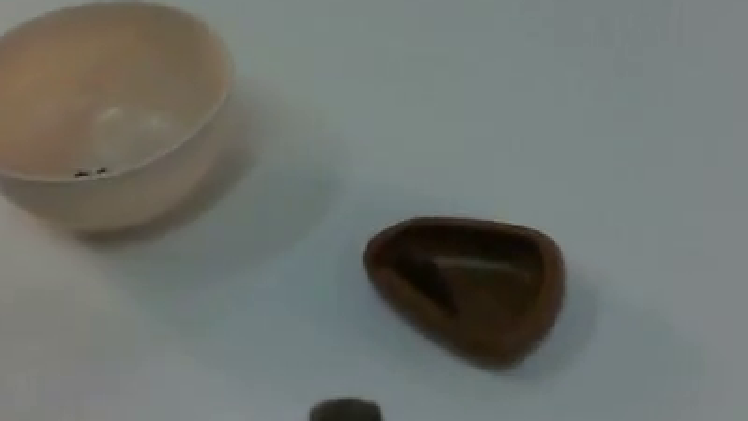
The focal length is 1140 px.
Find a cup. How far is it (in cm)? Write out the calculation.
Pixel: (464, 287)
Endpoints: (380, 234), (554, 321)
Size in pixels = sqrt((554 - 380)^2 + (321 - 234)^2) = 195 px
Real size ≈ 9.4 cm
Distance from the camera = focal length * real size / size in pixels = 1140 * 9.4 / 195 = 55.0 cm
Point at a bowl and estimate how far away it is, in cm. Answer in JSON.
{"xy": [90, 109], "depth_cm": 65.0}
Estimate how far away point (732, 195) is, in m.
0.583
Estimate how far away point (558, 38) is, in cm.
68.9
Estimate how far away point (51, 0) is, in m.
0.763
